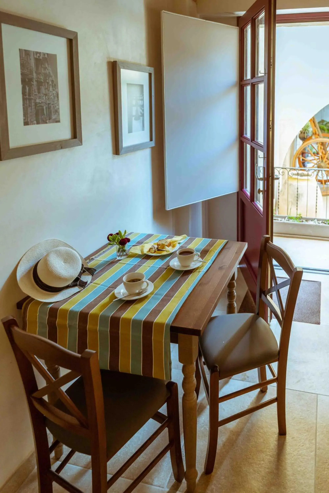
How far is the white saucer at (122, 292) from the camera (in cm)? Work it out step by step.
Endpoints: (114, 293), (153, 288)
Actual size: about 15.2 cm
Size in pixels = sqrt((153 - 114)^2 + (293 - 288)^2) = 39 px
Focal length: about 450 px
Distance from the camera = focal length * actual size / size in pixels = 450 * 15.2 / 39 = 175.4 cm
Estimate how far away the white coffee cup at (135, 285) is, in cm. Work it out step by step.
Endpoints: (123, 283), (148, 283)
Actual size: about 9.5 cm
Size in pixels = 148 - 123 = 25 px
Distance from the camera = focal length * actual size / size in pixels = 450 * 9.5 / 25 = 171.0 cm
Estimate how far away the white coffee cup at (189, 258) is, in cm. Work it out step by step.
Endpoints: (176, 257), (199, 257)
Actual size: about 9.8 cm
Size in pixels = 199 - 176 = 23 px
Distance from the camera = focal length * actual size / size in pixels = 450 * 9.8 / 23 = 191.7 cm
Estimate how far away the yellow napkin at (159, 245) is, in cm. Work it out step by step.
Endpoints: (129, 253), (187, 239)
Actual size: about 29.3 cm
Size in pixels = sqrt((187 - 129)^2 + (253 - 239)^2) = 60 px
Distance from the camera = focal length * actual size / size in pixels = 450 * 29.3 / 60 = 219.8 cm
